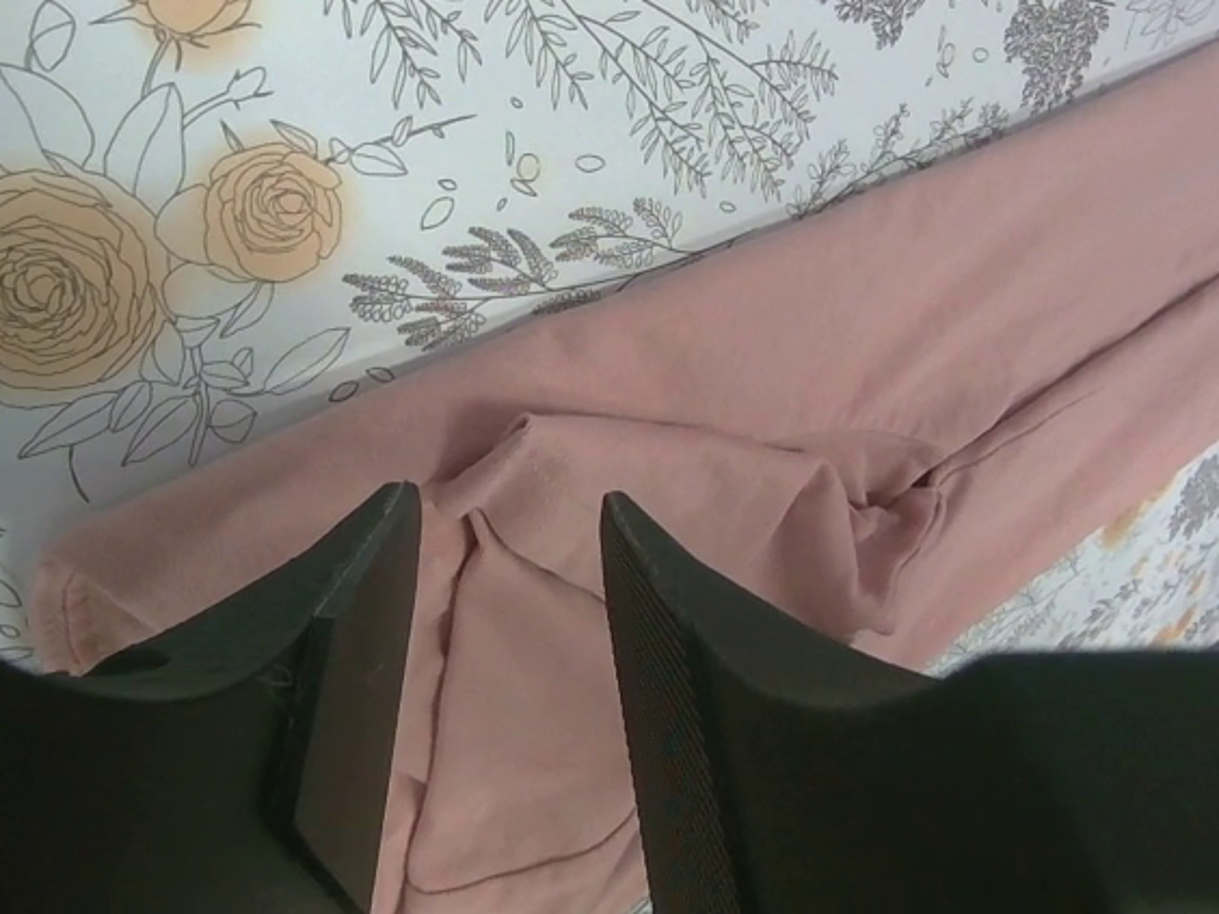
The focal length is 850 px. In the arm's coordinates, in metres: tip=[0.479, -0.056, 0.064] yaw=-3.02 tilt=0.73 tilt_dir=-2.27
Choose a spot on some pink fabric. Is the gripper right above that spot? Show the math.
Pink fabric: at (880, 407)
Spot straight below the gripper: (403, 427)
Gap right in the picture ≈ 0.177 m
Gap up in the picture ≈ -0.037 m (measured parallel to the ground, though from here the point appears above the landing spot)
Picture right, in the arm's axes = (cos(yaw), sin(yaw)) = (cos(-3.02), sin(-3.02)) = (-0.993, -0.121)
Picture up, in the arm's axes = (-sin(yaw), cos(yaw)) = (0.121, -0.993)
Move = gap right × picture right + gap up × picture up = 0.177 × (-0.993, -0.121) + (-0.037) × (0.121, -0.993) = (-0.180, 0.015) m
Target = tip + move = (0.479, -0.056) + (-0.180, 0.015) = (0.299, -0.041) m
Length of the move = √((-0.180)² + 0.015²) = 0.181 m
Lined up (within 0.02 m)? 0.181 ≥ 0.02, so no
